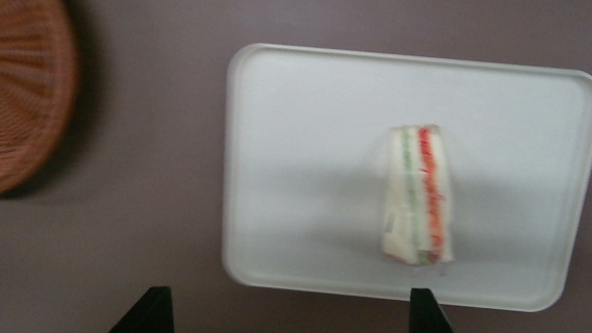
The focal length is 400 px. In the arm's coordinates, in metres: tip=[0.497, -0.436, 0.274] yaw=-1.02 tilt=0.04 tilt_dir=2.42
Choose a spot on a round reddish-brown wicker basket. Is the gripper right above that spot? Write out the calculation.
Round reddish-brown wicker basket: pixel (31, 43)
Spot straight below the gripper: (322, 167)
Gap right in the image ≈ -0.287 m
Gap up in the image ≈ 0.132 m
Image right, in the arm's axes = (cos(yaw), sin(yaw)) = (cos(-1.02), sin(-1.02)) = (0.523, -0.852)
Image up, in the arm's axes = (-sin(yaw), cos(yaw)) = (0.852, 0.523)
Move = gap right × image right + gap up × image up = -0.287 × (0.523, -0.852) + 0.132 × (0.852, 0.523) = (-0.038, 0.314) m
Goal = tip + move = (0.497, -0.436) + (-0.038, 0.314) = (0.459, -0.122) m
Length of the move = √((-0.038)² + 0.314²) = 0.316 m
Lined up (within 0.02 m)? 0.316 ≥ 0.02, so no
